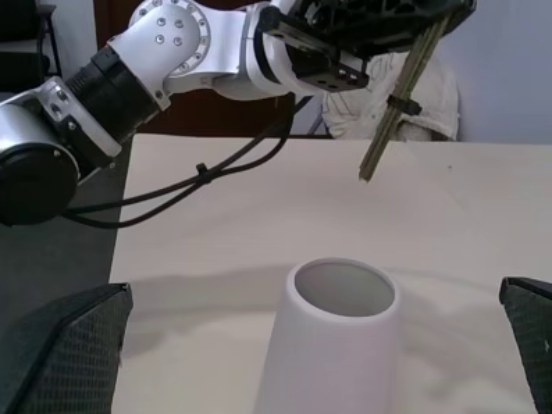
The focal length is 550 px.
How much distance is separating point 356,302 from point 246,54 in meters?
0.181

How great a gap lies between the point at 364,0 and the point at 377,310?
0.163 metres

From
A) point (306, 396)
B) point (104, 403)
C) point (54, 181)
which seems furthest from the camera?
point (54, 181)

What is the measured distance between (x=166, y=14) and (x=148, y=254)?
0.727 feet

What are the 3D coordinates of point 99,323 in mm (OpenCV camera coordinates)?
(-28, 18, 85)

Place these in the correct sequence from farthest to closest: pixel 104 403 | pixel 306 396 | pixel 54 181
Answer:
1. pixel 54 181
2. pixel 306 396
3. pixel 104 403

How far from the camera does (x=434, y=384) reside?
1.267 ft

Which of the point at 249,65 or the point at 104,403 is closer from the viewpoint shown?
the point at 104,403

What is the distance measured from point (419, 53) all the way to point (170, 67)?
16.7cm

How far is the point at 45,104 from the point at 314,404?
254mm

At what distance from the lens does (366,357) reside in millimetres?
237

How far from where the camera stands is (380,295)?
268 mm

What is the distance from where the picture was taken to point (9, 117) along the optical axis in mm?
346

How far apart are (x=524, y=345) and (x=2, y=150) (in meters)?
0.324

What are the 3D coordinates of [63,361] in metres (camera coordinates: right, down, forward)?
(-0.028, 0.020, 0.071)

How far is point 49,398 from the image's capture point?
0.217 feet

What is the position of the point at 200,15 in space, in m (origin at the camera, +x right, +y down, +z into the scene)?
(-0.049, -0.125, 0.371)

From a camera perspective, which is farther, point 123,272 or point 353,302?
point 123,272

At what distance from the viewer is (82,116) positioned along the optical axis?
14.28 inches

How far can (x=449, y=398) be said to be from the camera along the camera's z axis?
1.229ft

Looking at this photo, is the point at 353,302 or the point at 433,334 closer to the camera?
the point at 353,302

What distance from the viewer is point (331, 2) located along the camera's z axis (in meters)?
0.316

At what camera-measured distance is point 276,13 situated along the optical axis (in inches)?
12.66
